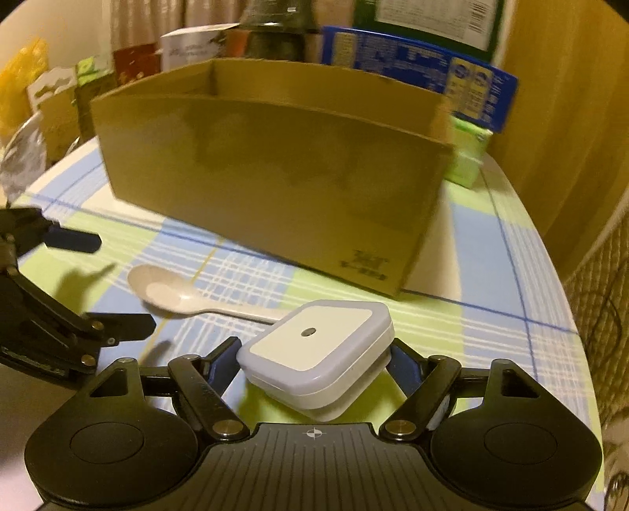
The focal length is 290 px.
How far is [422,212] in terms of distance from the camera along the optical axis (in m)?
0.164

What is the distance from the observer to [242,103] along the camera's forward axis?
0.156 meters

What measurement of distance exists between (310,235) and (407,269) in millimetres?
73

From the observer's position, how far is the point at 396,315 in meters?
0.214

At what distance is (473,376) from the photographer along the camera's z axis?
0.268 ft

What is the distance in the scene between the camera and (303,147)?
0.164 meters

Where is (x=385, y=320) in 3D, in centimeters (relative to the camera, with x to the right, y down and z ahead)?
(2.9, 2.0, 11.6)

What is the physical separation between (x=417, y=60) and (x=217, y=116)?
0.955 ft

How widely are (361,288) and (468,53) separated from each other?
1.107 feet

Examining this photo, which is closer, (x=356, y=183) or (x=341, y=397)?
(x=341, y=397)

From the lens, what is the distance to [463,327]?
0.209 metres

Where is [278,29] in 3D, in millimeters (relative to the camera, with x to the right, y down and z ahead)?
(-47, -327, 295)

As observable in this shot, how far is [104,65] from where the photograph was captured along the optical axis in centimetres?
82.4

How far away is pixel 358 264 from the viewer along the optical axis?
212mm

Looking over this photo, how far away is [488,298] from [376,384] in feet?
0.466

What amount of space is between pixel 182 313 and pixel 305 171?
0.130 metres

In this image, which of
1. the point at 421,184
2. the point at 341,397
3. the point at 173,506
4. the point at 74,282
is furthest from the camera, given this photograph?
the point at 74,282

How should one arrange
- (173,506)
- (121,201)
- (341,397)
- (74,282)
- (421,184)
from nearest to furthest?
1. (173,506)
2. (341,397)
3. (421,184)
4. (74,282)
5. (121,201)

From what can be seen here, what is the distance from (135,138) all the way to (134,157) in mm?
22

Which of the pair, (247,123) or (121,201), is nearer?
(247,123)

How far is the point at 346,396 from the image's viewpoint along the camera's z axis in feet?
0.346

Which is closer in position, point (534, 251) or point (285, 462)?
point (285, 462)

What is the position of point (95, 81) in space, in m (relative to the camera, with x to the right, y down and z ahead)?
(-0.847, -0.741, 0.722)
